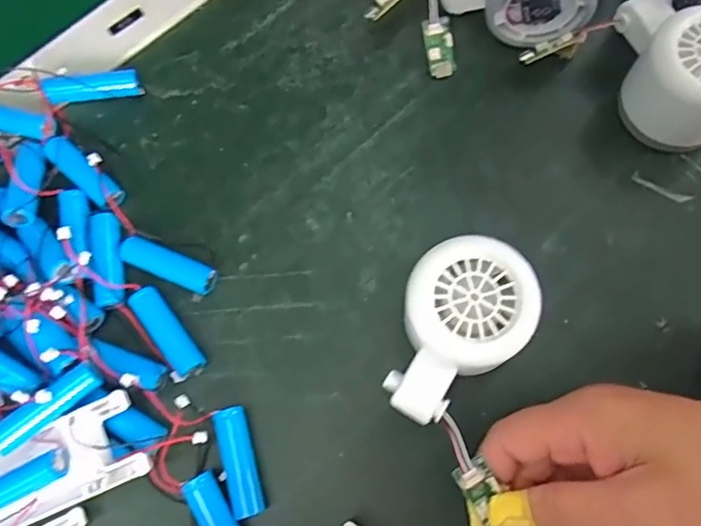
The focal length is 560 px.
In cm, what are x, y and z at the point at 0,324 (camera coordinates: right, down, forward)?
(-17.2, 3.0, 28.7)

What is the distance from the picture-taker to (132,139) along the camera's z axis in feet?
1.089

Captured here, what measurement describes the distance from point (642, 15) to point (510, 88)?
77mm

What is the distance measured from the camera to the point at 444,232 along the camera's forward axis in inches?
11.87

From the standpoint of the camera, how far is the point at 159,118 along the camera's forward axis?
1.096 feet

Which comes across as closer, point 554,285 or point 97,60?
point 554,285

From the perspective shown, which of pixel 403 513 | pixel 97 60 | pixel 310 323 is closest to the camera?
pixel 403 513

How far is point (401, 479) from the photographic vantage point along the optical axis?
273 mm

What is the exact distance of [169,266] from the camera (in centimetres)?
30.0

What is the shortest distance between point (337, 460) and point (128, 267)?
15.0 centimetres

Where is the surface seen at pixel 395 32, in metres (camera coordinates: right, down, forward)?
(0.028, -0.140, 0.336)

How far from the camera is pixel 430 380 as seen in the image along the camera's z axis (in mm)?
249

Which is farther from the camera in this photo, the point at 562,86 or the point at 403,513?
the point at 562,86

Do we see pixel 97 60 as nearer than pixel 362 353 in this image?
No

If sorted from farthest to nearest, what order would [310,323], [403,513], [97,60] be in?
[97,60]
[310,323]
[403,513]

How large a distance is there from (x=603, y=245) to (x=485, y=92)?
0.111 meters

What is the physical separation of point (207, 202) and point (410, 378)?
0.501ft

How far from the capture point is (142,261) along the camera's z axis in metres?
0.302

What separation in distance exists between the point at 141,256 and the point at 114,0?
169 millimetres

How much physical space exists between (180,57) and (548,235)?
241 millimetres

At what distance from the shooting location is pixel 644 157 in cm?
30.4

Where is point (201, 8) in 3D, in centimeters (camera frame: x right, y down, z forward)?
(-9.3, -15.9, 35.2)

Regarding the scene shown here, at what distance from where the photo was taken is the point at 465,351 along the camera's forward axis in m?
0.237
